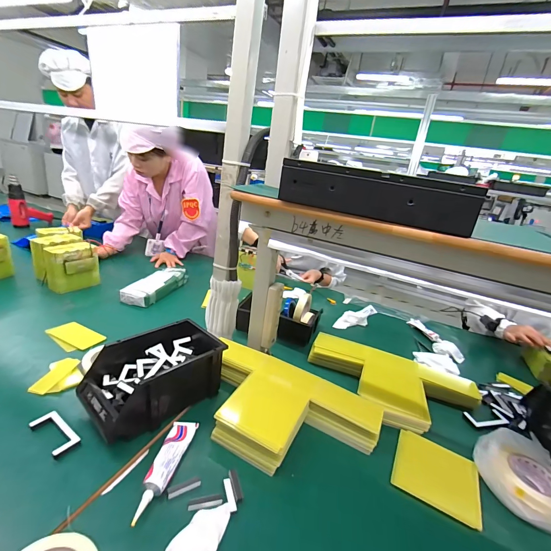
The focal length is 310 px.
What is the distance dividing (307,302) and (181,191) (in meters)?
0.808

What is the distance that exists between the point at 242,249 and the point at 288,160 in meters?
0.769

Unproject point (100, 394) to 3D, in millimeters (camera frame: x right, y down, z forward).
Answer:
(-331, 226, 586)

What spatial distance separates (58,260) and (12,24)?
2.699 ft

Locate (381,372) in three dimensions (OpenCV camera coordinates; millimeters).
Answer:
(262, 241, 766)

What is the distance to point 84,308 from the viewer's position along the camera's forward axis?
105.9 centimetres

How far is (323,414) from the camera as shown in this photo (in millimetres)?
641

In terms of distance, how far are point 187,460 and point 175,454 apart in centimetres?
2.6

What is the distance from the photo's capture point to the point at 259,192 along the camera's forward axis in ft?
2.079

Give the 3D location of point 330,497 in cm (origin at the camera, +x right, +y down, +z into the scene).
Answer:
(9.2, 37.1, 51.6)

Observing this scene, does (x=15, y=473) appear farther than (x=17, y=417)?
No

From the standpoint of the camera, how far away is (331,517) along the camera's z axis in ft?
1.600

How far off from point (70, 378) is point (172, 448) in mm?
313

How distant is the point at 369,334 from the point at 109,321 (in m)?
0.889

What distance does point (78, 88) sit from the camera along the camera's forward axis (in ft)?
4.548

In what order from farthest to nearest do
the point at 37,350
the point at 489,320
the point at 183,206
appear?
the point at 183,206, the point at 489,320, the point at 37,350

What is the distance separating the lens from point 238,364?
69.2 cm

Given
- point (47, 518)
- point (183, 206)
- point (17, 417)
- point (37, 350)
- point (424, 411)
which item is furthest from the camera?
point (183, 206)

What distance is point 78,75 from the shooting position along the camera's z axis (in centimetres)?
136.2

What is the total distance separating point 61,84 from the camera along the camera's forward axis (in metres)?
1.348

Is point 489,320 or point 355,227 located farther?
point 489,320

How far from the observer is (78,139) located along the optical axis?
5.262 feet

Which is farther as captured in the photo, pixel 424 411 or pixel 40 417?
pixel 424 411
